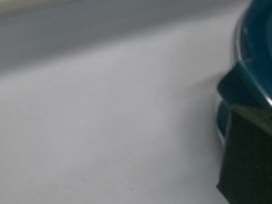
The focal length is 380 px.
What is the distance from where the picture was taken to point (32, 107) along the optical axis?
212 millimetres

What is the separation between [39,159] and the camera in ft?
0.633

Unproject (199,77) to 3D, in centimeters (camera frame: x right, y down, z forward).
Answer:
(4.1, -1.5, 26.3)

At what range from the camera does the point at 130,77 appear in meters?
0.247

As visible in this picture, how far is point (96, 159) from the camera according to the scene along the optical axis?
0.666ft

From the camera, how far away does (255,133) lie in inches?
3.95

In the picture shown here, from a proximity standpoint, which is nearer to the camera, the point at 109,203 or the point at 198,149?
the point at 109,203

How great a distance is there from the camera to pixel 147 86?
0.808 ft

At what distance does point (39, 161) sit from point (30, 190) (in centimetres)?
1.8

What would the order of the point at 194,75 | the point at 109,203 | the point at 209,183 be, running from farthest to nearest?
the point at 194,75, the point at 209,183, the point at 109,203

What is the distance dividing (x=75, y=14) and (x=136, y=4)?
1.95 inches

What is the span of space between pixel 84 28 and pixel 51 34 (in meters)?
0.024

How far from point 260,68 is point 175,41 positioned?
111 millimetres

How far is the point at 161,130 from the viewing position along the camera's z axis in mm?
228

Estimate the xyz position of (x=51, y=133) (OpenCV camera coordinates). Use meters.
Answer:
(-0.047, 0.017, 0.205)

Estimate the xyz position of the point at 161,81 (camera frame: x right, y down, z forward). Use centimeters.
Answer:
(1.5, -1.3, 25.2)

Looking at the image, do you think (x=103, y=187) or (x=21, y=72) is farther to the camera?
(x=21, y=72)

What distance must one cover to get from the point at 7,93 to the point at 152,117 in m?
0.087

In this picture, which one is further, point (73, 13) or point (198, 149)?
point (73, 13)

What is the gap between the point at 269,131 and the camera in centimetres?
9.6

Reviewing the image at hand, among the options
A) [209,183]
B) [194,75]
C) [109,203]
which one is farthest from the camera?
[194,75]

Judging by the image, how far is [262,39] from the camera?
0.619ft

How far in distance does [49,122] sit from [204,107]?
99mm
